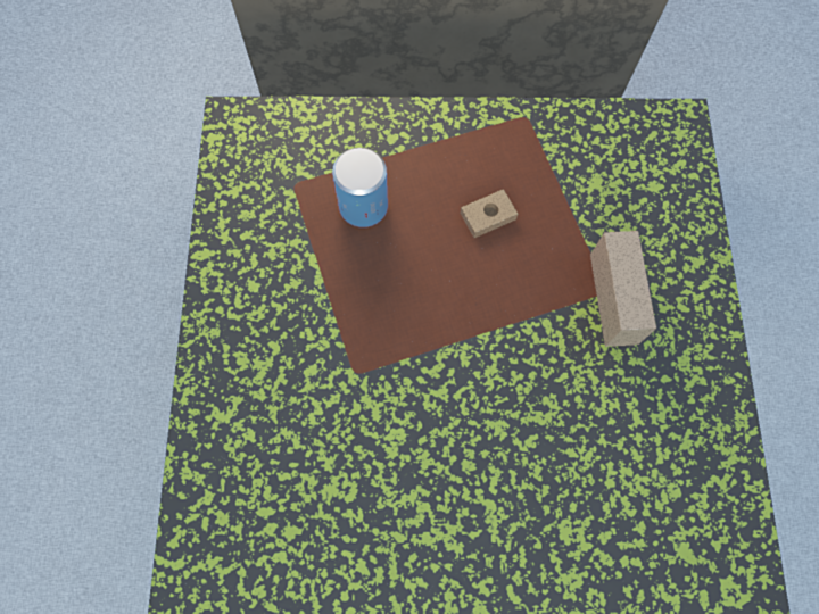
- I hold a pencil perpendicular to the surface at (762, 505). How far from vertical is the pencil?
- About 0°
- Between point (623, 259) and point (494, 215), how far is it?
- About 21 cm
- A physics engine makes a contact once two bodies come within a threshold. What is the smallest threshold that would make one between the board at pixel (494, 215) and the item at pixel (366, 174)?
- About 11 cm
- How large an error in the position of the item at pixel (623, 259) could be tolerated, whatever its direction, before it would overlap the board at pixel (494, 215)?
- About 12 cm
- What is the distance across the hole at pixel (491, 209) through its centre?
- About 2 cm
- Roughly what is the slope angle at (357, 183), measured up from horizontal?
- About 0°
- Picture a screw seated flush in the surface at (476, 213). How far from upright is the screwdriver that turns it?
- About 0°
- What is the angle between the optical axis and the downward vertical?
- About 19°
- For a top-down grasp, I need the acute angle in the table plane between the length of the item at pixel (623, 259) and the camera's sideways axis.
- About 86°
